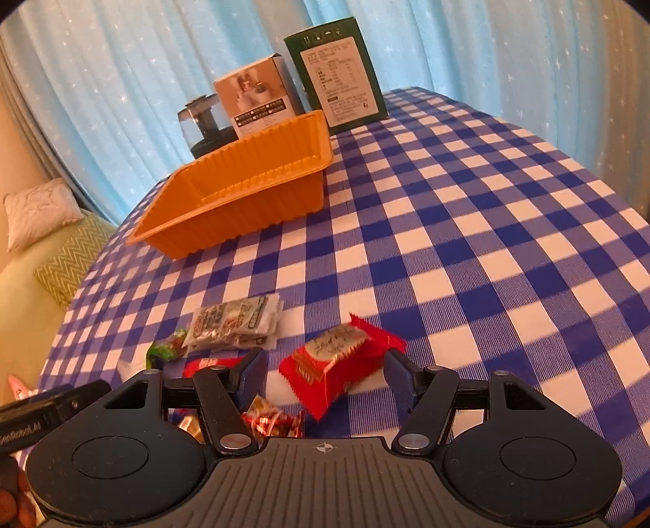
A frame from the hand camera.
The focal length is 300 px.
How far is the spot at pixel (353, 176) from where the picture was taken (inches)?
14.6 in
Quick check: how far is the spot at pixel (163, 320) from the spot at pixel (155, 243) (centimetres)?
10.6 cm
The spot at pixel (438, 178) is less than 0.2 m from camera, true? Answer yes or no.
no
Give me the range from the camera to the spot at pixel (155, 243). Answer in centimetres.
33.8 cm
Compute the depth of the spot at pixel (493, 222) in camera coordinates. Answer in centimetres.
23.3 cm
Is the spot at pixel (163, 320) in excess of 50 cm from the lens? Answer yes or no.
no
